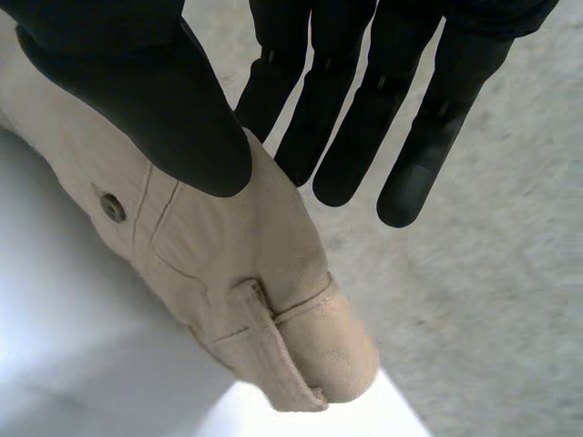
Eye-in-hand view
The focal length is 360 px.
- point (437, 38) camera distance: 61 centimeters
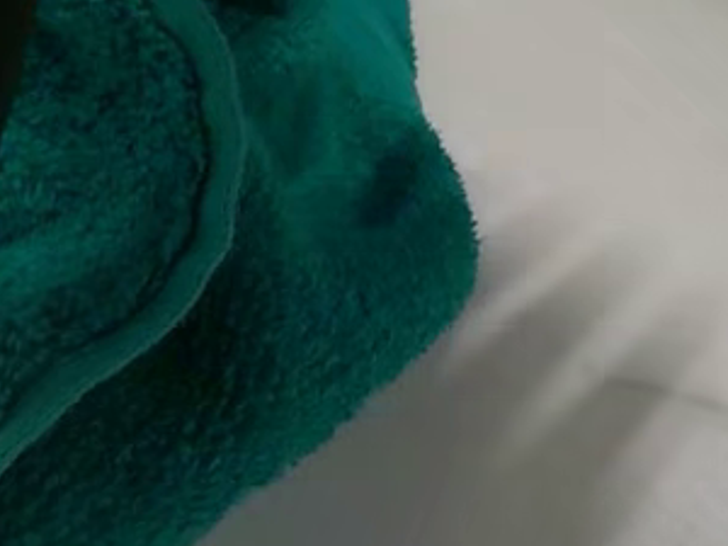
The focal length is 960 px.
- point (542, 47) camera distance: 37 centimeters
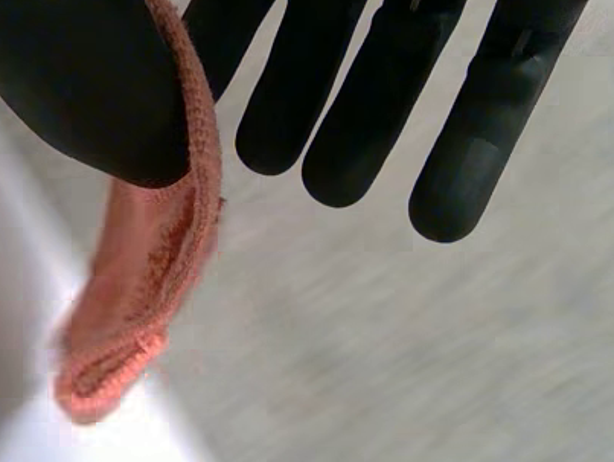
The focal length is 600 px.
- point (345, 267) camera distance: 60 centimeters
